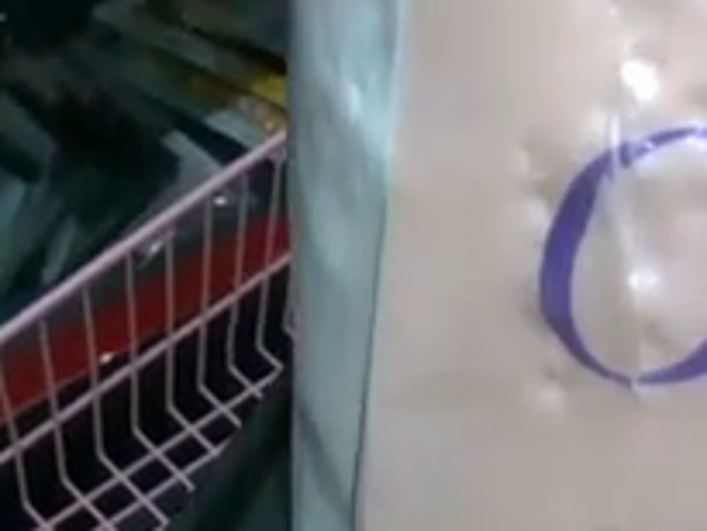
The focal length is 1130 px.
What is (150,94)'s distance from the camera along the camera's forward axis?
1.032 metres

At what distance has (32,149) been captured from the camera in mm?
951

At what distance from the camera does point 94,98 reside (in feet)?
3.320

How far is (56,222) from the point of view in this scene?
3.039ft

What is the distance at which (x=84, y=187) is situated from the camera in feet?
3.090

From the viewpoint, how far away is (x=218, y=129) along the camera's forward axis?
101.6 cm
